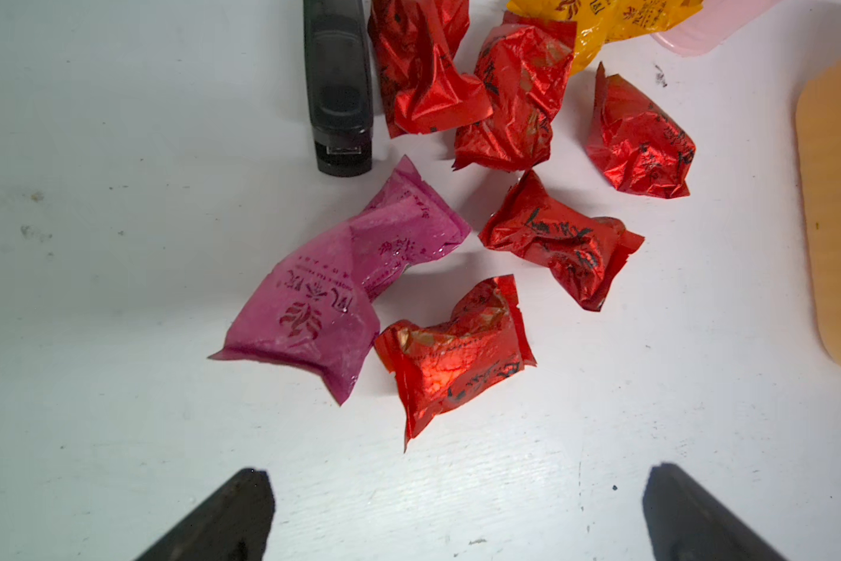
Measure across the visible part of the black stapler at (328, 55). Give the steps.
True size ≈ 3.1 cm
Edges: (303, 58), (373, 51)
Apparent size = √((373 - 303)² + (58 - 51)²) = 70 px
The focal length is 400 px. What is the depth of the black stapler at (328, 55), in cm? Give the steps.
Depth = focal length · true size / apparent size = 400 · 3.1 / 70 = 17.7 cm
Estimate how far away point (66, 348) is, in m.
0.178
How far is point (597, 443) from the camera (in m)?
0.246
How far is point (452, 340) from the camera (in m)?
0.177
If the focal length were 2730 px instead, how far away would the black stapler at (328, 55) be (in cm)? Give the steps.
Depth = focal length · true size / apparent size = 2730 · 3.1 / 70 = 120.9 cm
